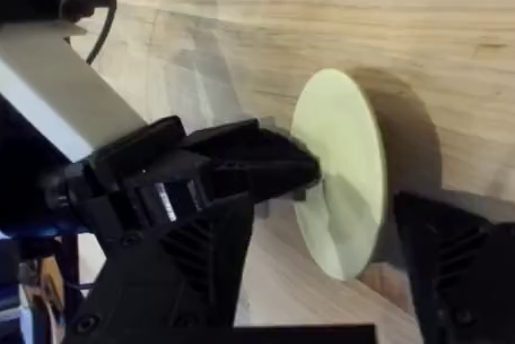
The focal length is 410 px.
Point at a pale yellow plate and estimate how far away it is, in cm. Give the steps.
Position in the image: (341, 209)
Edges: (333, 69), (345, 279)
Apparent size = √((345 − 333)² + (279 − 69)²) = 210 px
Real size ≈ 11.0 cm
Depth = focal length × real size / apparent size = 410 × 11.0 / 210 = 21.5 cm
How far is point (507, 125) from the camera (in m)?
0.180
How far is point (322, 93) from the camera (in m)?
0.231
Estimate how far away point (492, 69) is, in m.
0.181
